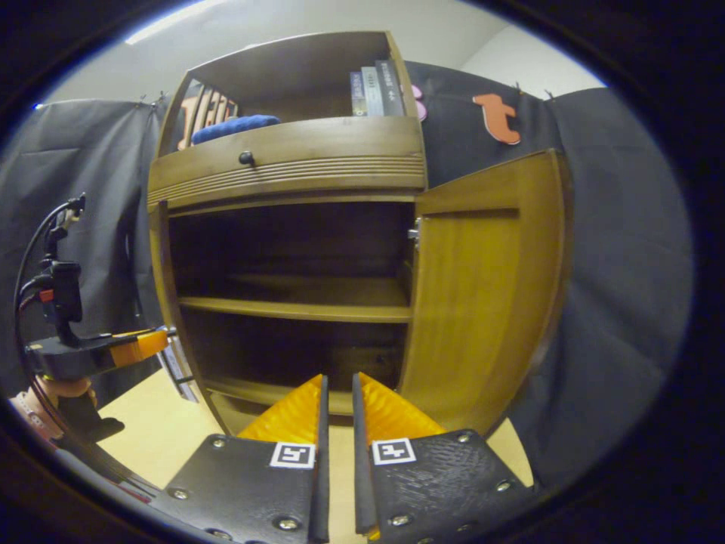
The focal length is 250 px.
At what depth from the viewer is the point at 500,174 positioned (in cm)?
12.3

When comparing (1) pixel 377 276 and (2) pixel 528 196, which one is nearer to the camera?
(2) pixel 528 196

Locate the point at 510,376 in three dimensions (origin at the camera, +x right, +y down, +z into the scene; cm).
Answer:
(9.5, 7.2, 11.8)

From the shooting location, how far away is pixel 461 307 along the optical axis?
19.8cm

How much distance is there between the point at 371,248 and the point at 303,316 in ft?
0.85

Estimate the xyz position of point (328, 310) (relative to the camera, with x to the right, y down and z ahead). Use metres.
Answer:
(-0.055, 0.072, 0.384)

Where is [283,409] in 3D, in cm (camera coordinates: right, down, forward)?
(-3.4, 7.1, 8.8)

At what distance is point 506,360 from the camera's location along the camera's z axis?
0.411 ft

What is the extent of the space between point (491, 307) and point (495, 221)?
6.6 cm

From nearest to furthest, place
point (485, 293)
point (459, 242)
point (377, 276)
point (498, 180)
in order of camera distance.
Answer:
point (498, 180) → point (485, 293) → point (459, 242) → point (377, 276)

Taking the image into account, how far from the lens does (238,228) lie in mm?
534

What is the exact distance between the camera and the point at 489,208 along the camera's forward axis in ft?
0.47

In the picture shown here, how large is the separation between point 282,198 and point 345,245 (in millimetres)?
263

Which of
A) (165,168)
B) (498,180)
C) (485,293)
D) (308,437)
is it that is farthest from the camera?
(165,168)

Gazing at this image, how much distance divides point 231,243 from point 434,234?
0.50 meters

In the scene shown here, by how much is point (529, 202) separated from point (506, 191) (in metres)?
0.02

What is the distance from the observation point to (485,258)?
158 millimetres

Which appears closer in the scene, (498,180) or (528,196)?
(528,196)

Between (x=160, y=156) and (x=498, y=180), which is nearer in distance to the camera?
(x=498, y=180)

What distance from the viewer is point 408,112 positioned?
300mm

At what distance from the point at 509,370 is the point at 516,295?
0.05m

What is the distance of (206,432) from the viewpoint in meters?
0.35

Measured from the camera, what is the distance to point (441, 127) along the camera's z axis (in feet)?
2.04
